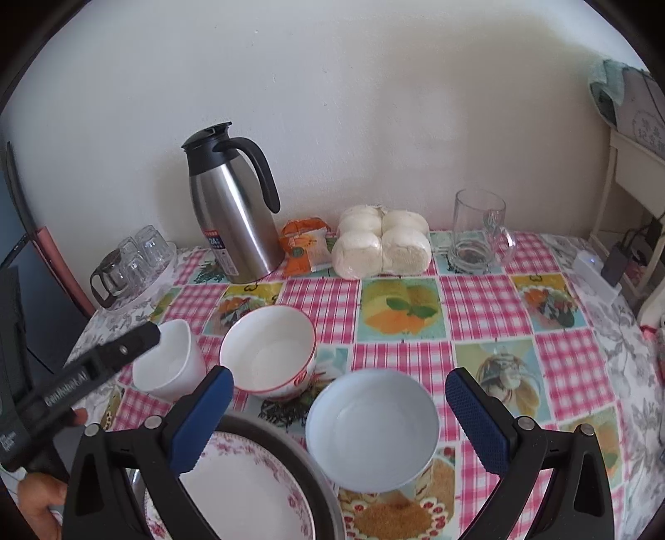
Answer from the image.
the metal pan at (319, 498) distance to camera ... 0.149 metres
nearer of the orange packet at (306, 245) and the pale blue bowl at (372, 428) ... the pale blue bowl
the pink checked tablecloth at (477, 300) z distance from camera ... 0.325 metres
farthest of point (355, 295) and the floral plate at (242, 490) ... point (355, 295)
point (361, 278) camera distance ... 0.399 metres
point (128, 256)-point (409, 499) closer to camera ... point (409, 499)
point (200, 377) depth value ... 0.294 metres
